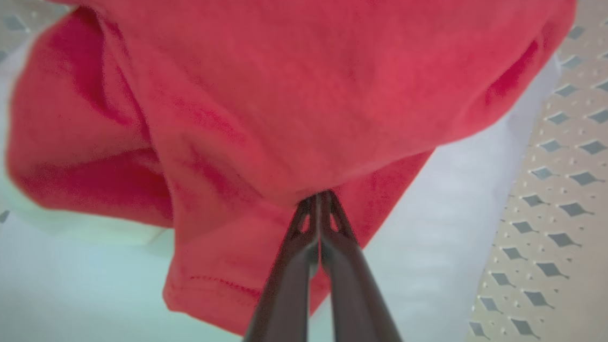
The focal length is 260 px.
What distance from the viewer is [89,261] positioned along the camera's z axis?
4.47 inches

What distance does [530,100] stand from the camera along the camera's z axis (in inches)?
4.29

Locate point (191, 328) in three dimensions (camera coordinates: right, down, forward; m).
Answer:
(-0.054, 0.076, 0.124)

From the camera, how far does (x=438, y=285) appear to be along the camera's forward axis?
12.1 centimetres

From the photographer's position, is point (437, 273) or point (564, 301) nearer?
point (564, 301)

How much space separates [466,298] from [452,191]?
0.167ft

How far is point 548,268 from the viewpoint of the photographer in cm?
9.1

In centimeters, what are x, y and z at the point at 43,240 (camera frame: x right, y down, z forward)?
(-11.2, 3.0, 11.0)

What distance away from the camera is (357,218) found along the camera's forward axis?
0.11 metres

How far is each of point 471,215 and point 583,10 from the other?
93mm

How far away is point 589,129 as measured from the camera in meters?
0.09

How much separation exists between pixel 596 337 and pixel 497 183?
0.216 ft

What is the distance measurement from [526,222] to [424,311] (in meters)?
0.06

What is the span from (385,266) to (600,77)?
0.11 metres

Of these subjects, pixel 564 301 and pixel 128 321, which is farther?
pixel 128 321

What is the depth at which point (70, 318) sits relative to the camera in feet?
0.37

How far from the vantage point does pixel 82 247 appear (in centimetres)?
11.2

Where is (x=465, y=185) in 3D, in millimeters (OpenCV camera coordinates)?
(77, 7, 121)

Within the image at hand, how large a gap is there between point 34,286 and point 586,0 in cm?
25.3

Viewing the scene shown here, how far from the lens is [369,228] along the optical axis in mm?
114
